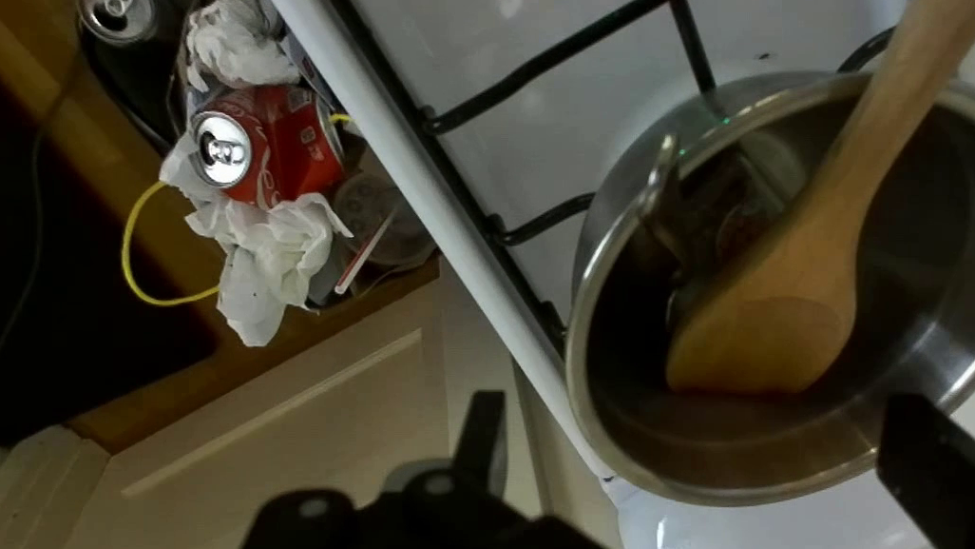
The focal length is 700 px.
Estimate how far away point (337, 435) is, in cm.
106.6
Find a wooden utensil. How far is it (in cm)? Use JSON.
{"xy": [763, 331], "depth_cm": 26.3}
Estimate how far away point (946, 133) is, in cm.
22.2
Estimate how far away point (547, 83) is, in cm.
31.4
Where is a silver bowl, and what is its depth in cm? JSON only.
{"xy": [716, 450], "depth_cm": 29.1}
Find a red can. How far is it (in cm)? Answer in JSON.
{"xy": [269, 157], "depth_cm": 49.9}
